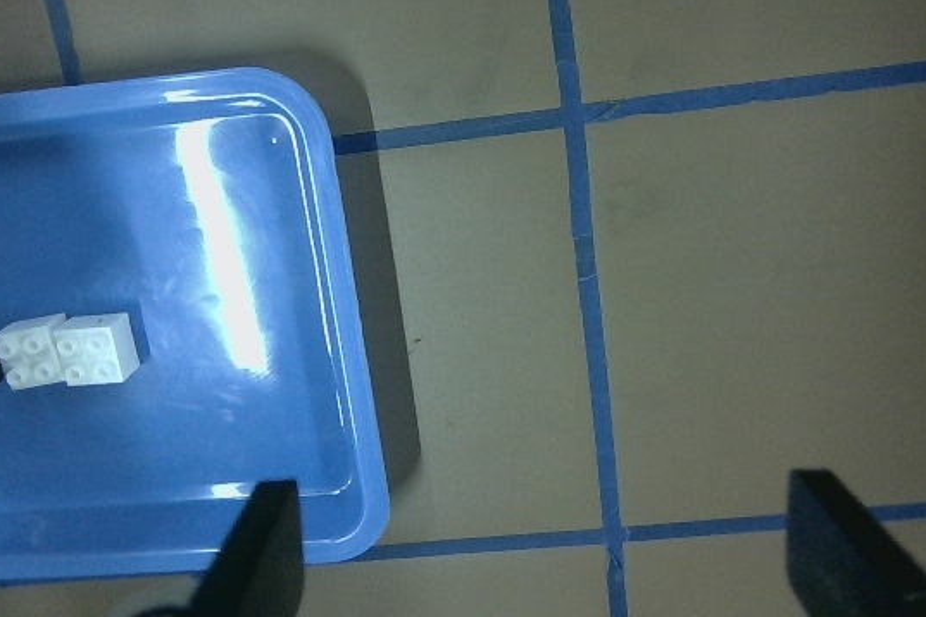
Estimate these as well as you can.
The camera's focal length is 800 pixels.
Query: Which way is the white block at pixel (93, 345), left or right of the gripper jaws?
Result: Left.
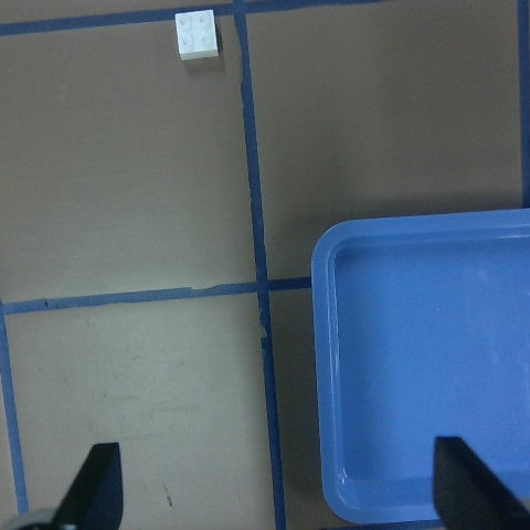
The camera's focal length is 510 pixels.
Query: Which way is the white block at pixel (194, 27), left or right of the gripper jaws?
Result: Left.
